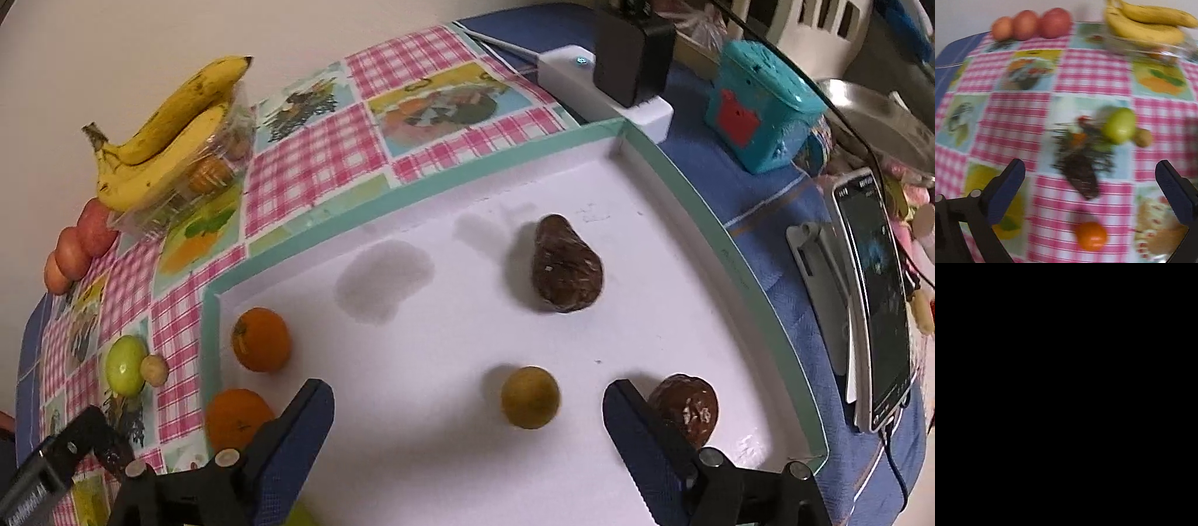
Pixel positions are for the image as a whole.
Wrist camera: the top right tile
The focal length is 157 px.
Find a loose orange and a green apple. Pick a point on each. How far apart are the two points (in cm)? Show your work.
Loose orange: at (1092, 236), depth ~ 12.0 cm
Green apple: at (1119, 126), depth ~ 17.4 cm
Difference in the image plane ~ 11.1 cm
Depth difference = 17.4 - 12.0 = 5.4 cm
Straight-line distance = sqrt(difference in the image plane**2 + depth difference**2) = sqrt(11.1**2 + 5.4**2) = 12.3 cm
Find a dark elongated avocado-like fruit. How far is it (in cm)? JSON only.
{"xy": [1082, 180], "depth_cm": 15.4}
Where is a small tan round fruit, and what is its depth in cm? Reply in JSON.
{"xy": [1143, 138], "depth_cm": 18.1}
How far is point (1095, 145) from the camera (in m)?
0.20
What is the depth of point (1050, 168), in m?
0.18
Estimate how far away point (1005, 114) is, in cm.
22.2
